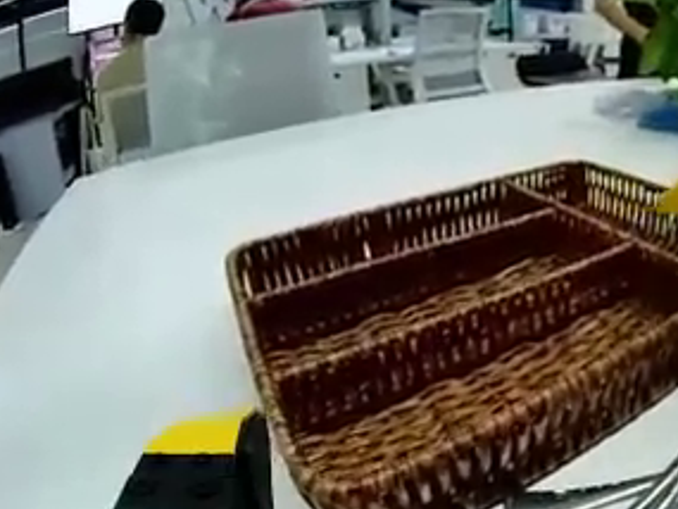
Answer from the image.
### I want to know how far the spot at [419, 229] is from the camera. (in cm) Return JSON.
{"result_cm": 42.6}

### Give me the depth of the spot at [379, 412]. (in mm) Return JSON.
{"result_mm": 270}

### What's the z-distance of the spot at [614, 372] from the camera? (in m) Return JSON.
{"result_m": 0.204}

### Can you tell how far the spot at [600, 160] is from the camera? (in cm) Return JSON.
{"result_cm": 61.4}

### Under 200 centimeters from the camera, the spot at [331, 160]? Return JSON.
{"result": true}

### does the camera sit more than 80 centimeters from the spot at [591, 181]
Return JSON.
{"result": false}

